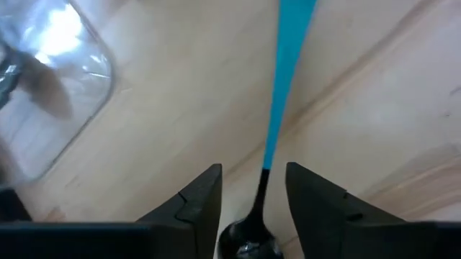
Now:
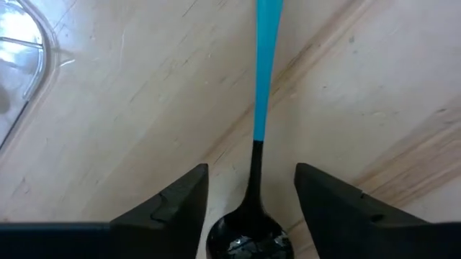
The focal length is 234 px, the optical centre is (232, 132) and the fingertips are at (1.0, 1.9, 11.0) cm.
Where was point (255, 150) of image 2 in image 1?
[263, 176]
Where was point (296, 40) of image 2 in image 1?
[304, 95]
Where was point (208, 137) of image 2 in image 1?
[229, 161]
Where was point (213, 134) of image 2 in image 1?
[233, 159]
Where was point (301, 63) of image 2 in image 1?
[306, 114]
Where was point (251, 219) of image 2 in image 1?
[254, 226]
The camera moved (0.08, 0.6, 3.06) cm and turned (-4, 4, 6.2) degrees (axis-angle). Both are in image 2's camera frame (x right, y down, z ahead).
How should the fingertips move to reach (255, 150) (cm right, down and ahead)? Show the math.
Match in image 1: (263, 176)
Lens distortion: small
Corrected for the turn = (263, 176) rotated by (4, -4, -6.2) degrees = (250, 156)
Disparity in y = 156 - 150 = 6 px, too small to triangulate
Depth ≈ 10.8 cm
Right of the camera = (x - centre x) × depth / focal length = (255 - 232) × 10.8 / 234 = 1.1 cm
Down from the camera = (y - centre y) × depth / focal length = (150 - 132) × 10.8 / 234 = 0.8 cm
Offset = (right, down, depth) - fingertips = (1.1, 0.8, 10.8) - (1.0, 1.9, 11.0) = (0.1, -1.1, -0.2) cm
Between the fingers? maybe
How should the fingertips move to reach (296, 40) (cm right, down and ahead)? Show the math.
Match in image 1: (304, 95)
Lens distortion: small
Corrected for the turn = (304, 95) rotated by (4, -4, -6.2) degrees = (282, 72)
Disparity in y = 72 - 40 = 32 px
Pixels from centre = 72 - 132 = -60 px
Depth = (focal length × move down - pixels from centre × move ahead) / disparity = (234 × 0.6 - (-60) × 3.06) / 32 = (140.4 - (-183.6)) / 32 = 324 / 32 = 10.1 cm
Right of the camera = (x - centre x) × depth / focal length = (296 - 232) × 10.1 / 234 = 2.8 cm
Down from the camera = (y - centre y) × depth / focal length = (40 - 132) × 10.1 / 234 = -4.0 cm
Offset = (right, down, depth) - fingertips = (2.8, -4.0, 10.1) - (1.0, 1.9, 11.0) = (1.8, -5.9, -0.9) cm
Between the fingers? no
